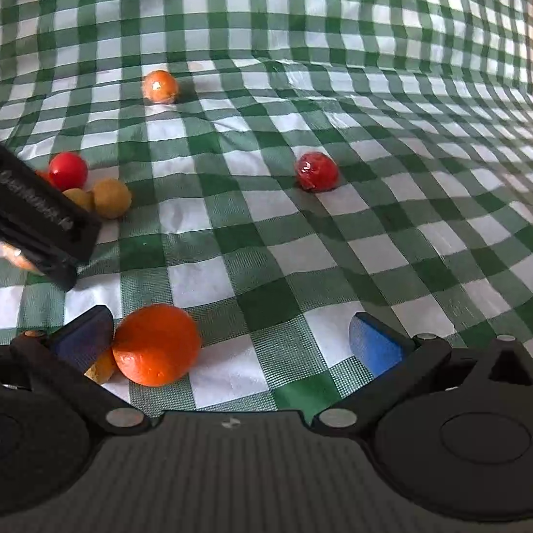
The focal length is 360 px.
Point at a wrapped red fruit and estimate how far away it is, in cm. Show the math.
Position in the image: (316, 171)
Opposite edges: (295, 175), (338, 167)
Size in the image = √((338 − 295)² + (175 − 167)²) = 44 px
Actual size ≈ 3.3 cm
Distance = focal length × actual size ÷ size in the image = 360 × 3.3 ÷ 44 = 27.0 cm
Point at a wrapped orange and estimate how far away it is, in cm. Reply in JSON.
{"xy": [161, 87], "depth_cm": 35.6}
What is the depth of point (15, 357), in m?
0.07
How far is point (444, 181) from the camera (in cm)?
27.8
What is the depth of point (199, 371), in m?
0.15
